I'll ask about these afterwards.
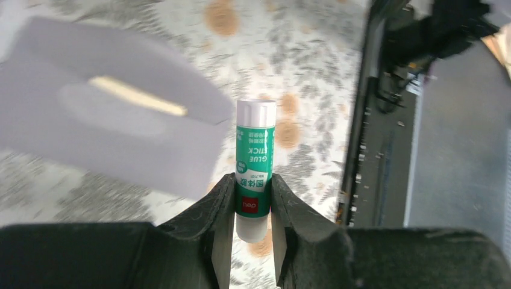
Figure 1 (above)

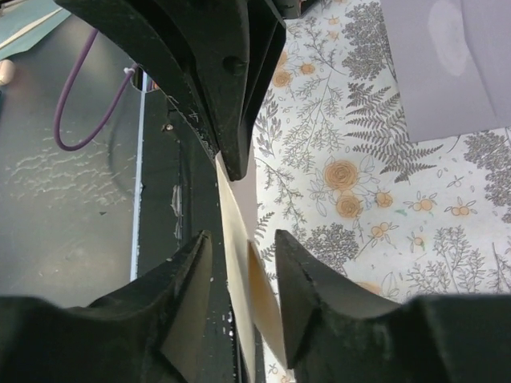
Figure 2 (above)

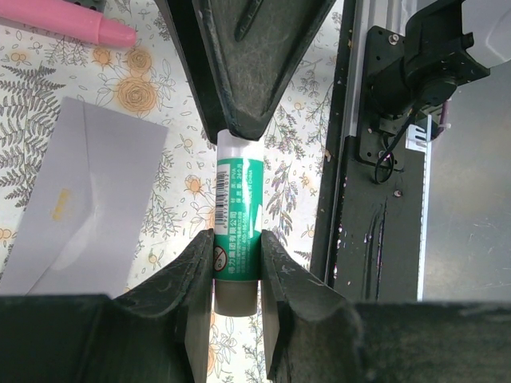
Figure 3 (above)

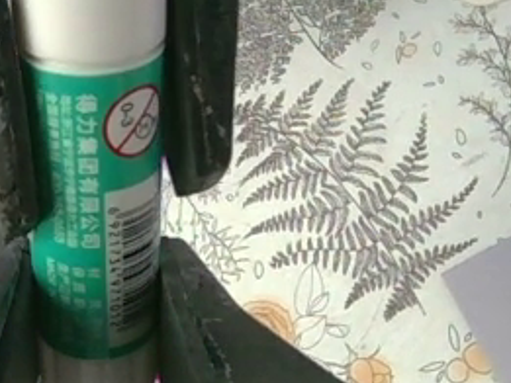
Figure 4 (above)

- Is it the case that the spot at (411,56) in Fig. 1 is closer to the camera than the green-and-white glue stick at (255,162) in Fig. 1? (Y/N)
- N
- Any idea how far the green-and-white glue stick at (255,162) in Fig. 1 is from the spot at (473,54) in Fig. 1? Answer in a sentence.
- The segment joining the green-and-white glue stick at (255,162) in Fig. 1 and the spot at (473,54) in Fig. 1 has a length of 69.6 cm.
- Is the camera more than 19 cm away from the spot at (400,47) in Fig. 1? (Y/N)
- Y
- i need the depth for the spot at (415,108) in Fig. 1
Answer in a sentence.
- The camera is separated from the spot at (415,108) in Fig. 1 by 47.9 cm.
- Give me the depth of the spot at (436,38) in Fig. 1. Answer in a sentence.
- The camera is separated from the spot at (436,38) in Fig. 1 by 36.4 cm.
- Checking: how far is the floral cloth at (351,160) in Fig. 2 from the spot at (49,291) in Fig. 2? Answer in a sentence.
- The distance from the floral cloth at (351,160) in Fig. 2 to the spot at (49,291) in Fig. 2 is 42.6 cm.
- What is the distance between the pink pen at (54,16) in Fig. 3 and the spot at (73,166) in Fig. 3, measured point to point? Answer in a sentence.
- As the crow flies, the pink pen at (54,16) in Fig. 3 to the spot at (73,166) in Fig. 3 is 15.1 cm.
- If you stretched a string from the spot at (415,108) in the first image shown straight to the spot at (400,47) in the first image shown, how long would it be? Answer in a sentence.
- Measured in 3D, the distance from the spot at (415,108) in the first image shown to the spot at (400,47) in the first image shown is 12.0 cm.
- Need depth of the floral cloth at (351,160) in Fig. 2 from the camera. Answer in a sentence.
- From the lens, the floral cloth at (351,160) in Fig. 2 is about 42.5 cm away.
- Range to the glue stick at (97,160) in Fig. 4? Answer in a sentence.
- The estimated depth of the glue stick at (97,160) in Fig. 4 from the camera is 10.7 cm.
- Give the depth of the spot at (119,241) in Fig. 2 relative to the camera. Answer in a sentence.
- The depth of the spot at (119,241) in Fig. 2 is 45.3 cm.
